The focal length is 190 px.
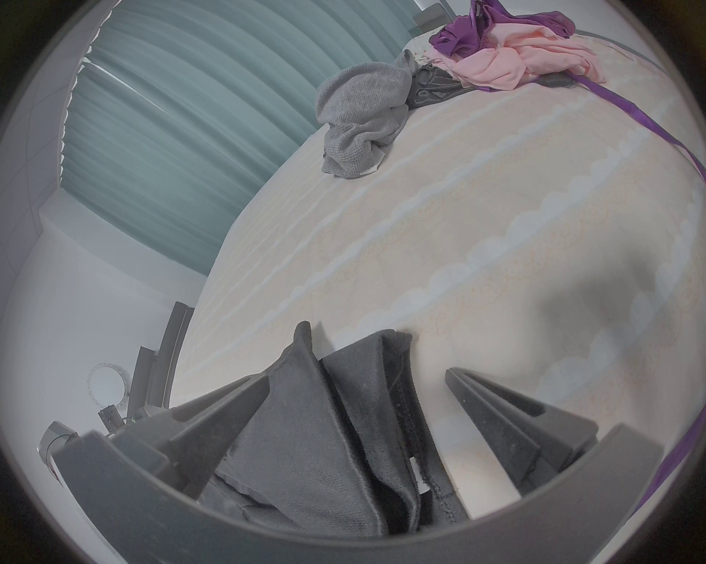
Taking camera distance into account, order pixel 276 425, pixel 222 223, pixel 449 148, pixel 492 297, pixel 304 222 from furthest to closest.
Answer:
pixel 222 223 → pixel 304 222 → pixel 449 148 → pixel 276 425 → pixel 492 297

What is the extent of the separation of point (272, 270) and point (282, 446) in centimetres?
23.3

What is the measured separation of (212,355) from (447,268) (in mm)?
455

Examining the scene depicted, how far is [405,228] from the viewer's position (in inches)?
5.68

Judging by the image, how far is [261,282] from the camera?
294 mm

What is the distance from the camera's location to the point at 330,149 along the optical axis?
0.698ft

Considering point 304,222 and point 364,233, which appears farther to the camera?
point 304,222

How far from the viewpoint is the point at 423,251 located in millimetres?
126

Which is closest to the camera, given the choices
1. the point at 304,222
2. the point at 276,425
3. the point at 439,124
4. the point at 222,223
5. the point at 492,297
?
the point at 492,297

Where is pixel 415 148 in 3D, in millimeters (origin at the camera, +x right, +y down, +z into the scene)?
(74, -156, 188)

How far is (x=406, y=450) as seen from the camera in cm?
7.1

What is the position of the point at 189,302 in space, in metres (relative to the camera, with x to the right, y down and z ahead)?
(-2.044, 0.264, 1.945)

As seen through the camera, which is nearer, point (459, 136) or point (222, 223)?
point (459, 136)

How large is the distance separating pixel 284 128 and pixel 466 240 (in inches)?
60.20

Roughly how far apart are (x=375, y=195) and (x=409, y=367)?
16.9cm

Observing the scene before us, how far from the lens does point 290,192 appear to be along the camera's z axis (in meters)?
0.458

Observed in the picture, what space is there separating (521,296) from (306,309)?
16.8cm

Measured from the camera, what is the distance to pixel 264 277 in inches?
11.62

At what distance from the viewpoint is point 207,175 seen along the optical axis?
1.236 metres

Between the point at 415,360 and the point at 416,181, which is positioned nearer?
the point at 415,360

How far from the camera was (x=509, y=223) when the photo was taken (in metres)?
0.092

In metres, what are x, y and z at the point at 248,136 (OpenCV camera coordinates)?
(-0.750, -1.055, 1.067)

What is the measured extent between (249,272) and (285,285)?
194mm
